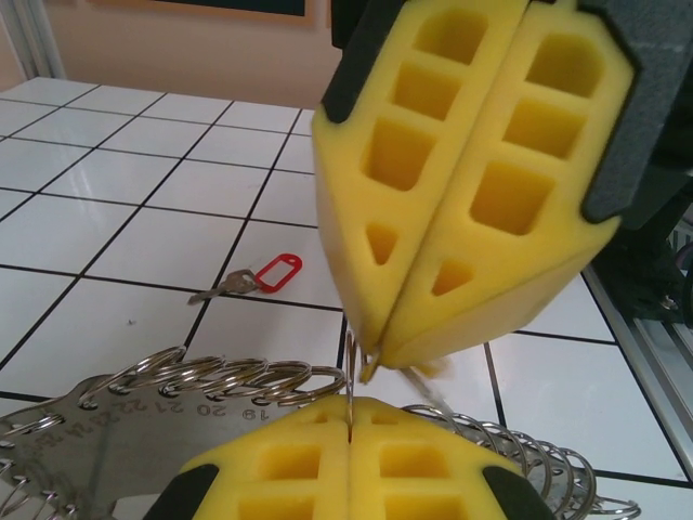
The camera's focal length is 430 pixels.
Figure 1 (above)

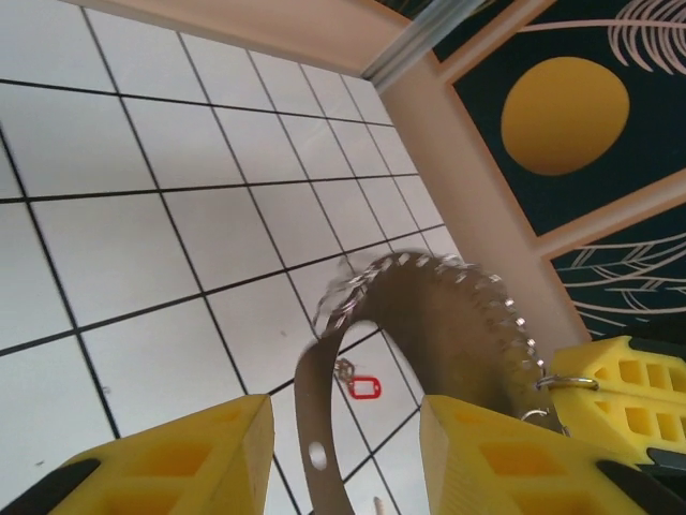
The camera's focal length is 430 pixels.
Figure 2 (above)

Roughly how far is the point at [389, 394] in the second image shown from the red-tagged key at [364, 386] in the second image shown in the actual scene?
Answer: About 39 mm
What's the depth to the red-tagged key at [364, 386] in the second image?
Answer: About 444 mm
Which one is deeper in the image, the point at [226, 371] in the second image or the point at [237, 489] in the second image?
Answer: The point at [226, 371] in the second image
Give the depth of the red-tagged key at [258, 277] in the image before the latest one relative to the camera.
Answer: About 331 mm
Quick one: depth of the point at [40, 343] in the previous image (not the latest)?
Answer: About 268 mm
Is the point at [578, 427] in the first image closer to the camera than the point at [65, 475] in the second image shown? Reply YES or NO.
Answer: NO
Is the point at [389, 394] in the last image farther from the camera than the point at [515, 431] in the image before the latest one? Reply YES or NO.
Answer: YES
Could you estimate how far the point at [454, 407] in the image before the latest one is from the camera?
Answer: About 258 mm
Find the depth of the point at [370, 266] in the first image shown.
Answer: About 66 mm
